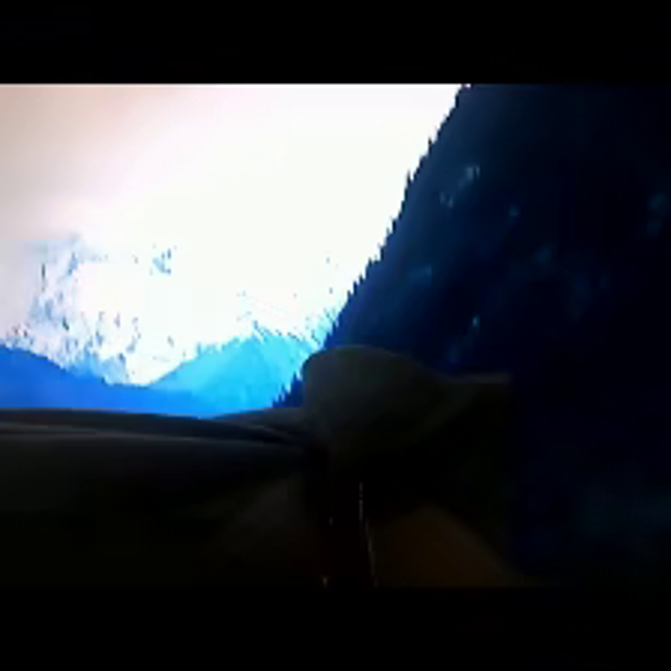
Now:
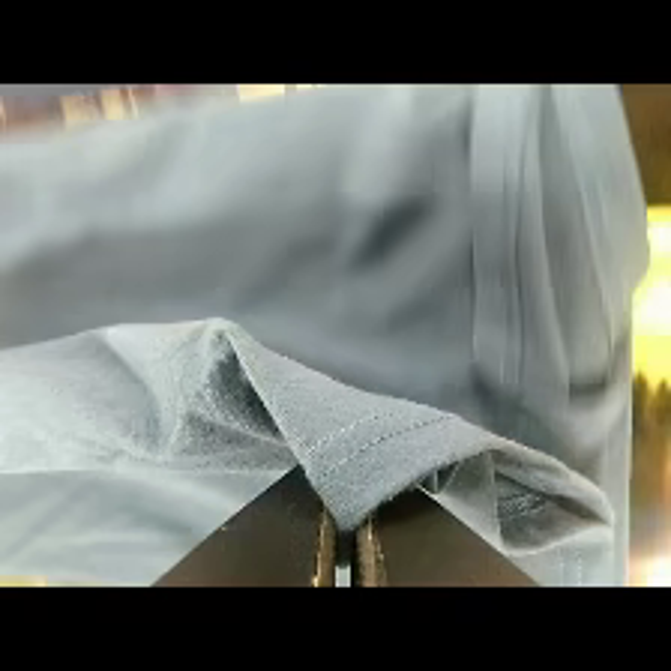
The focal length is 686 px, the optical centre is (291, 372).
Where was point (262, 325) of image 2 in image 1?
out of view
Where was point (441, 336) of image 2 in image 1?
out of view
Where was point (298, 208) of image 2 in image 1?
out of view
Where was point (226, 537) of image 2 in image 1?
on the gripper
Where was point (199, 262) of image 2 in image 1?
out of view
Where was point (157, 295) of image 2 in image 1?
out of view
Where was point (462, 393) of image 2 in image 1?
out of view
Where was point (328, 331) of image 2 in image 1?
out of view
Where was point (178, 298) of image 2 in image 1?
out of view
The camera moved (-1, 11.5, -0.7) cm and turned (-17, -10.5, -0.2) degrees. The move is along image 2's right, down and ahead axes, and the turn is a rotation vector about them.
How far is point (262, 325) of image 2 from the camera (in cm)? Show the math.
In image 1: out of view, so can't triangulate
Depth by eye ≈ 29.0 cm
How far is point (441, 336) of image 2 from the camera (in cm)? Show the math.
In image 1: out of view, so can't triangulate
Depth by eye ≈ 27.2 cm
